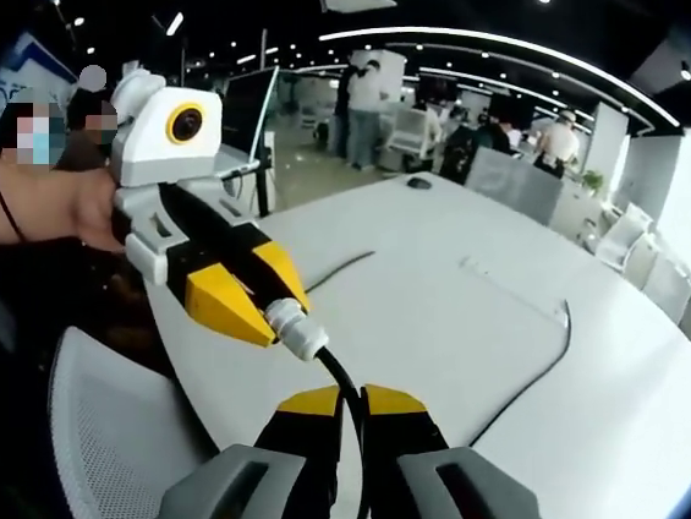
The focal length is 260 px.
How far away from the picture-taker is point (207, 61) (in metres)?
3.369

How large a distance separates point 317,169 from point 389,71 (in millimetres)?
2838

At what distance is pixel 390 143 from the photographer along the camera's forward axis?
2.759 metres

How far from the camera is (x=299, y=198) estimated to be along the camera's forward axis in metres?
2.524

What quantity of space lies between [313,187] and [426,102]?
6.044 feet

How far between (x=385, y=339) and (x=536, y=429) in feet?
0.942

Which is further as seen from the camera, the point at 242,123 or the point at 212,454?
the point at 242,123

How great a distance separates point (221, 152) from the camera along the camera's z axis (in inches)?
25.08

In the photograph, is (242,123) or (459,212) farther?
(459,212)

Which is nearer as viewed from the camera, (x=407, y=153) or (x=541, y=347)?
(x=541, y=347)

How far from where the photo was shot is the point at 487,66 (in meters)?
3.506

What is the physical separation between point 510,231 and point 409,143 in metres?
2.261

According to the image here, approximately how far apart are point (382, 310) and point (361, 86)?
11.460 feet

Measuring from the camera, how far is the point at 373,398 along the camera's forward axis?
0.297 feet

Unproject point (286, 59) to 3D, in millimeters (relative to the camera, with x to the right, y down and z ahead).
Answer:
(-1281, -4405, 4340)

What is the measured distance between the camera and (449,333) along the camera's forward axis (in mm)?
392

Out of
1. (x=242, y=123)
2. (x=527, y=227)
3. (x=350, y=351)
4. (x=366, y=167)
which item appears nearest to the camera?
(x=350, y=351)

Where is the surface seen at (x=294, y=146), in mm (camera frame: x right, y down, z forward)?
(-878, -1944, 4091)

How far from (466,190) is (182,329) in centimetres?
112.5

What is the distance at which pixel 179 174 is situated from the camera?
0.155m

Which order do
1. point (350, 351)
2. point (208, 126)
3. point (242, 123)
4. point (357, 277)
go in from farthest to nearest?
point (242, 123) > point (357, 277) > point (350, 351) > point (208, 126)

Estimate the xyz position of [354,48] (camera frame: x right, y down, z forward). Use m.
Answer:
(0.188, -4.424, 4.097)

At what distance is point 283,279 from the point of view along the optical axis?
0.444 feet
